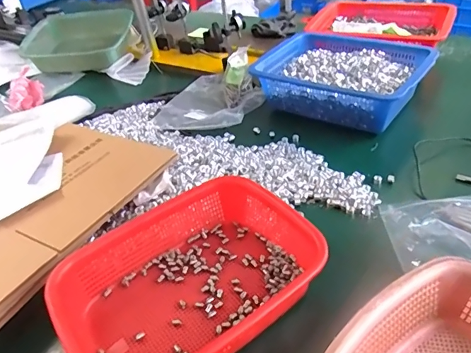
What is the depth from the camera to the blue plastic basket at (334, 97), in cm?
85.2
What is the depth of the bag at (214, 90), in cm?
86.3
